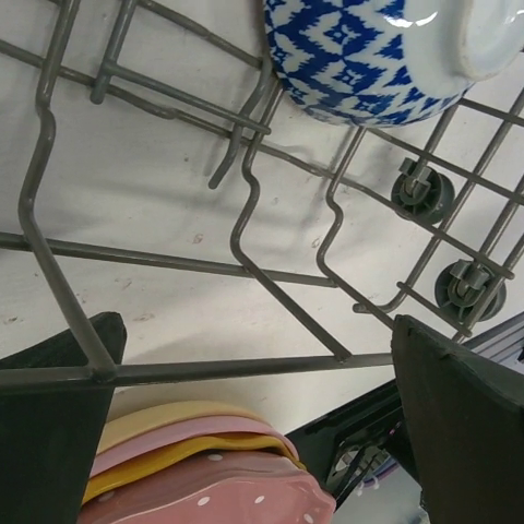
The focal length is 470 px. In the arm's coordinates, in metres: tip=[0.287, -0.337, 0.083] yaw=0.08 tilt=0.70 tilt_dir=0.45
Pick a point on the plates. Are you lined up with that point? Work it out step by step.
Plates: at (195, 471)
Where the gripper would land, going straight down: (153, 224)
Error right in the picture ≈ -0.021 m (measured in the arm's xy plane; from this camera angle, the point appears right of the landing spot)
Error up in the picture ≈ -0.097 m
Picture right, in the arm's axes = (cos(yaw), sin(yaw)) = (cos(0.08), sin(0.08)) = (0.997, 0.080)
Picture up, in the arm's axes = (-sin(yaw), cos(yaw)) = (-0.080, 0.997)
Move = error right × picture right + error up × picture up = -0.021 × (0.997, 0.080) + (-0.097) × (-0.080, 0.997) = (-0.013, -0.098) m
New position = tip + move = (0.287, -0.337) + (-0.013, -0.098) = (0.274, -0.435) m
Length of the move = √((-0.013)² + (-0.098)²) = 0.099 m
Lined up (within 0.02 m)? 0.099 ≥ 0.02, so no
